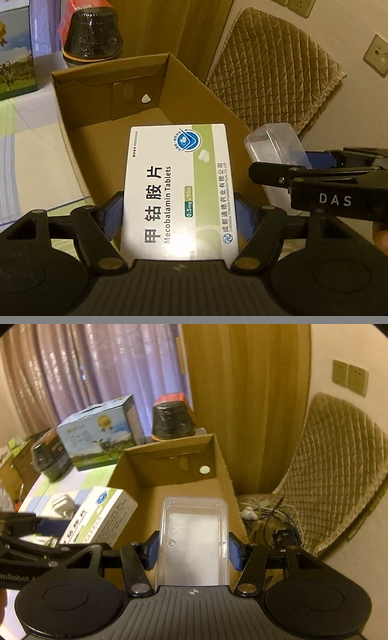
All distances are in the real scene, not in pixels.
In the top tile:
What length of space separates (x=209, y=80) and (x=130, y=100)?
0.54 m

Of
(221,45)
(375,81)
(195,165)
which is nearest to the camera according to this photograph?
(195,165)

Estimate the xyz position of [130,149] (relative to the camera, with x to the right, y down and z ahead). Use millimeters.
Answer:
(-44, -6, 158)

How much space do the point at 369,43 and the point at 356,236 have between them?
654 millimetres

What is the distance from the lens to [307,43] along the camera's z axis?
553mm

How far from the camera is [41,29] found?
0.98m

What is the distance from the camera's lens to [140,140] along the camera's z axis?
0.16 meters

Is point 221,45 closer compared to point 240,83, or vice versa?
point 240,83

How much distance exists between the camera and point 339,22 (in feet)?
1.59

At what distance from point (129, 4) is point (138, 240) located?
25.28 inches

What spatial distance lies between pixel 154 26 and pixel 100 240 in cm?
72.9

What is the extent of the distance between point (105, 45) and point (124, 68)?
98mm

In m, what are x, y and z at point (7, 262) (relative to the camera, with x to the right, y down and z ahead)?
(-0.052, 0.032, 0.046)

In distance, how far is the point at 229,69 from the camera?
788 mm

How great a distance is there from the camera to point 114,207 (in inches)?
4.95

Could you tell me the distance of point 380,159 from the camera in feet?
0.50

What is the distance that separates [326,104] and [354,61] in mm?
163

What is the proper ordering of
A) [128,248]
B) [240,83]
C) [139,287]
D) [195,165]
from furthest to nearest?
[240,83] → [195,165] → [128,248] → [139,287]

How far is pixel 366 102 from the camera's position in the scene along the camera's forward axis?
517mm

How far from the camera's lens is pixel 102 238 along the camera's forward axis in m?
0.07

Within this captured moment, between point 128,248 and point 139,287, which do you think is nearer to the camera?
point 139,287

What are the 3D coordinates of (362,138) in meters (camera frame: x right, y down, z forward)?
(0.506, -0.046, 0.562)

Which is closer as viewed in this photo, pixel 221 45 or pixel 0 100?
pixel 0 100
